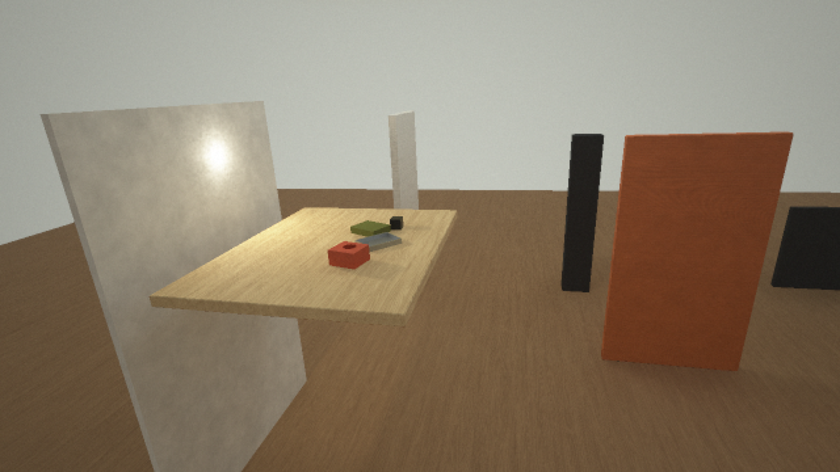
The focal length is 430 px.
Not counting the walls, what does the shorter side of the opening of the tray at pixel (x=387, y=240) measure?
7.7 cm
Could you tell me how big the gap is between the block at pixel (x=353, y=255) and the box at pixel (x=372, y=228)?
14.9 cm
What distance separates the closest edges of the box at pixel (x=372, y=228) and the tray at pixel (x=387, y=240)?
1.3 cm
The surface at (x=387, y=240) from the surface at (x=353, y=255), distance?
21.7 cm
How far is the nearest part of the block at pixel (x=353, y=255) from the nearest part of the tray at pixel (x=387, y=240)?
4.3 cm
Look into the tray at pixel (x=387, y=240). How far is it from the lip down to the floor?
1.3 cm
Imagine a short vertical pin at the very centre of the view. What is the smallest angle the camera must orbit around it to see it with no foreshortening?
19°
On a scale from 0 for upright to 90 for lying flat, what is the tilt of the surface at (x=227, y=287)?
90°
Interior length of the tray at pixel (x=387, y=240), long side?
10.5 cm
